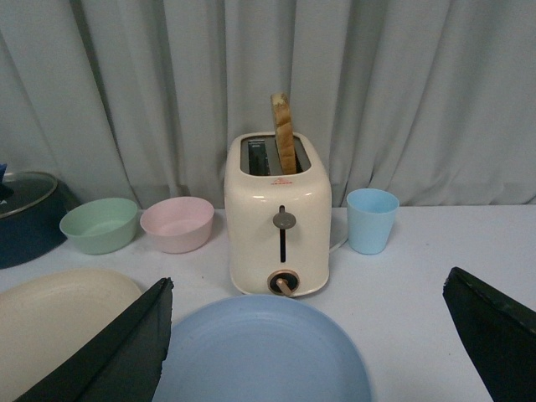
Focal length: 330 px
[request] I need to line up with the light blue plate at 257,347. How far sideways in inches?
[reply] 0.8 left
[request] find the forward offset of the light blue plate at 257,347 from the fingertips along the gripper's axis
I need it in inches. Leave out the unit.
[reply] 6.7
[request] Gripper frame: the light blue plate at 257,347's up/down offset from the tool axis in inches?
[reply] 10.2 down
[request] How far is the cream two-slot toaster at 278,213 in front of your fingers, counting only the gripper's forward direction in inches? Leave out the unit.
[reply] 9.2
